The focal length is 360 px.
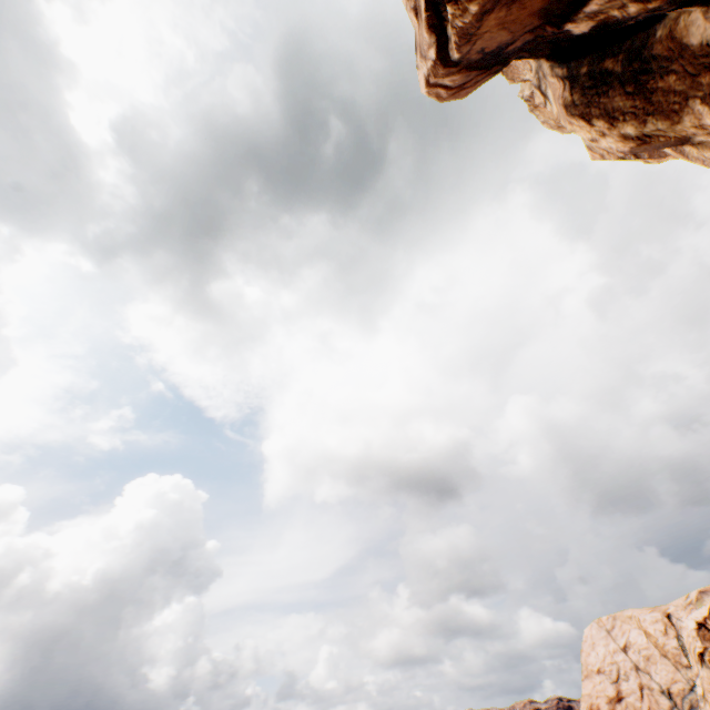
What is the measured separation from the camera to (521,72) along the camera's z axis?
45.6ft

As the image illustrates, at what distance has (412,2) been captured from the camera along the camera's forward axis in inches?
262

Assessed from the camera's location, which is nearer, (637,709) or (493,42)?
(493,42)

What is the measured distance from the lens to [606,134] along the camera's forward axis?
632 cm

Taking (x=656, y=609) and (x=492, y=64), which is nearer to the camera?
(x=492, y=64)

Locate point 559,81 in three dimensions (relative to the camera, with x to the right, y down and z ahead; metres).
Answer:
(3.99, -5.33, 6.91)

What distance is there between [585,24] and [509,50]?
1.42 meters

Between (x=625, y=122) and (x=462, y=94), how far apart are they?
3.35m

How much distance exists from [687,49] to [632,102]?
0.81m

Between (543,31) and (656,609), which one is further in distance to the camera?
(656,609)

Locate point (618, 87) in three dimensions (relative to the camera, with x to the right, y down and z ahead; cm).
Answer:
(435, -442, 586)

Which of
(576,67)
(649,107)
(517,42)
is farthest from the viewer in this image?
(576,67)

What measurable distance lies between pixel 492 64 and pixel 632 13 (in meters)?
2.39

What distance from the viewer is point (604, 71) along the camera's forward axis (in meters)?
6.02

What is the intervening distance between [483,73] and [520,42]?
0.89m

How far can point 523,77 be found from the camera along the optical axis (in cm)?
1400

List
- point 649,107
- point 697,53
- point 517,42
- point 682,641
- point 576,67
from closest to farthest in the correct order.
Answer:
point 697,53, point 649,107, point 517,42, point 576,67, point 682,641

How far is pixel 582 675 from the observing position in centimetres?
7731

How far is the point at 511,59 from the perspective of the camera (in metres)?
6.75

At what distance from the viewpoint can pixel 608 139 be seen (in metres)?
6.35

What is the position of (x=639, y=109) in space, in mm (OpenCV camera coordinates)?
(4549, -3929, 5676)

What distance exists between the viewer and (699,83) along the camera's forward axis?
498 cm

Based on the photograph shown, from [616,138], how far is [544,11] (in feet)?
7.77
